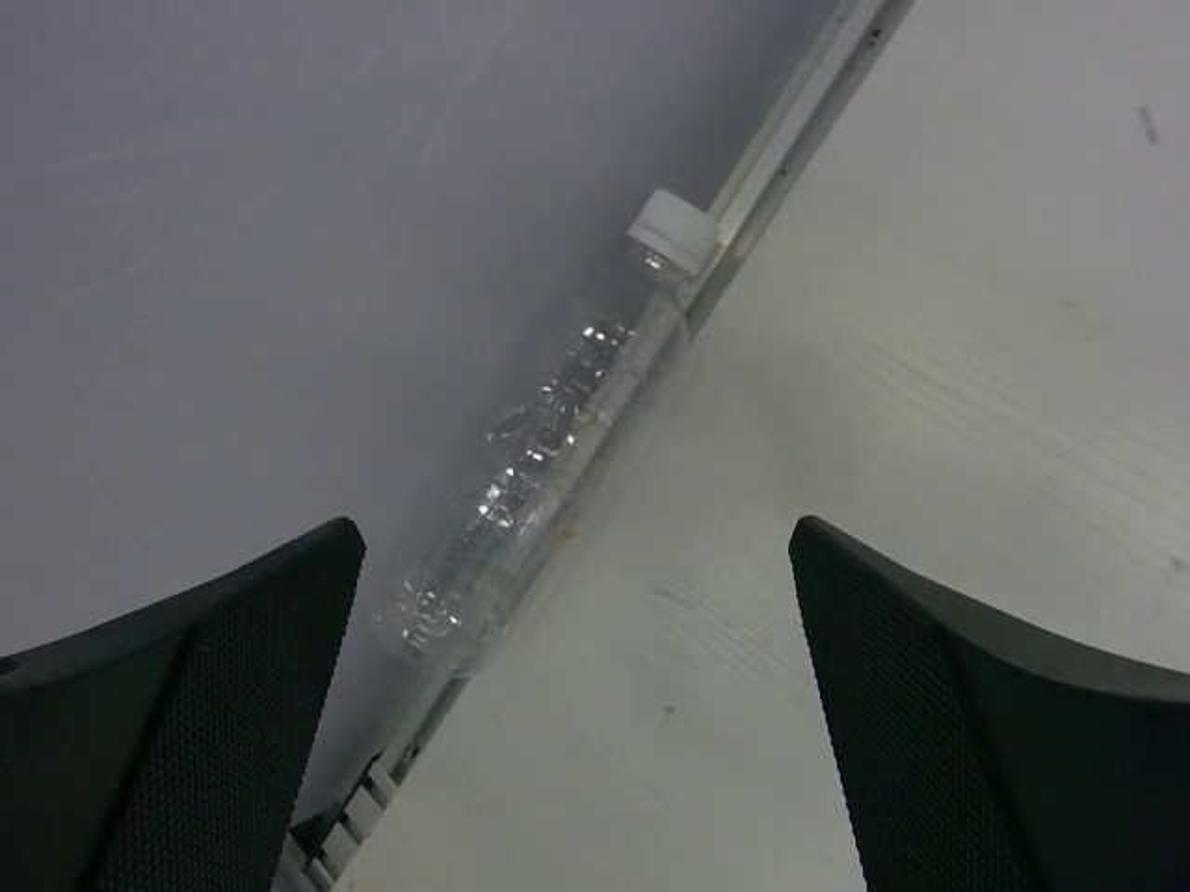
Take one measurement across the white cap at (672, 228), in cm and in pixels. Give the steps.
Physical size ≈ 2.9 cm
Endpoints: (644, 209), (710, 254)
Apparent size = √((710 - 644)² + (254 - 209)²) = 80 px
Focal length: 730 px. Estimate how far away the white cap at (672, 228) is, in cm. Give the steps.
Distance from the camera = focal length × physical size / apparent size = 730 × 2.9 / 80 = 26.5 cm
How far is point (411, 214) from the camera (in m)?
0.21
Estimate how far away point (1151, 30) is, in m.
0.23
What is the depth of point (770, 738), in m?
0.28
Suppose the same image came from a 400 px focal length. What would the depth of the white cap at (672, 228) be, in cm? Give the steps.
Distance from the camera = focal length × physical size / apparent size = 400 × 2.9 / 80 = 14.5 cm
